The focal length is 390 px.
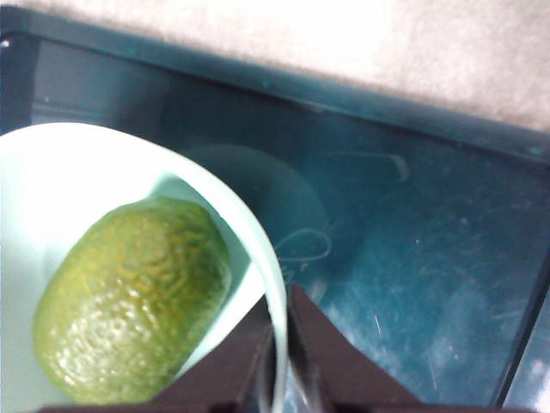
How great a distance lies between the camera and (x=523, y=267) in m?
0.137

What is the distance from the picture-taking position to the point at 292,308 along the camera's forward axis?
0.105 m

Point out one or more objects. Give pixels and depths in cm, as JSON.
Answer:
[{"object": "dull green avocado", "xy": [129, 301], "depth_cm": 10.9}, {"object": "dark tray", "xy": [412, 215], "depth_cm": 14.3}]

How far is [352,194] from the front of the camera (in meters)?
0.146

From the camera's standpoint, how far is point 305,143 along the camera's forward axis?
14.7 centimetres

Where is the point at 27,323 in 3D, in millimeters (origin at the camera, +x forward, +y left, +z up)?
(137, 90, -42)

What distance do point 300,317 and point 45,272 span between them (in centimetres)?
10.1

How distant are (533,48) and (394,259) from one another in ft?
0.285

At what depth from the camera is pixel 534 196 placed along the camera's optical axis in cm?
13.4

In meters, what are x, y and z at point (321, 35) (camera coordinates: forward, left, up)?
(0.145, -0.015, 0.063)

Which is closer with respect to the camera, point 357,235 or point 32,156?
point 32,156

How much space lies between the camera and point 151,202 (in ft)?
0.417

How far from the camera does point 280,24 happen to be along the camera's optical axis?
0.482 ft

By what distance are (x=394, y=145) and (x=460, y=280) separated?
0.055 m

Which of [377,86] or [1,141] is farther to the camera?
[377,86]

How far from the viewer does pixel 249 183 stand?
153 millimetres

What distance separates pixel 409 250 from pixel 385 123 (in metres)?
0.048

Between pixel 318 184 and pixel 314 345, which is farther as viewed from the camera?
pixel 318 184
